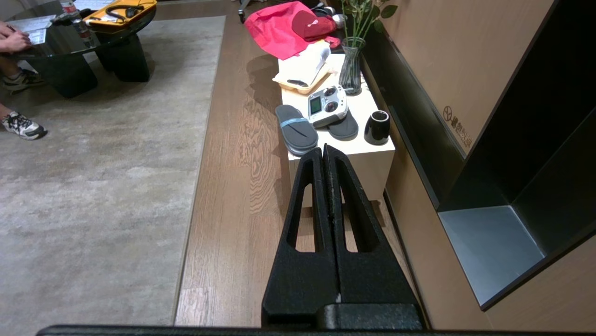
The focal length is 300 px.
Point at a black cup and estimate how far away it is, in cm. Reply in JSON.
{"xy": [377, 124], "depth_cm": 105.2}
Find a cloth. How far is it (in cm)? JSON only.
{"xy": [267, 24], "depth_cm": 162.3}
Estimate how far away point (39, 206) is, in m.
1.438
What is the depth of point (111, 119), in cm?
189.0
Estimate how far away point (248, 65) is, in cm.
228.8
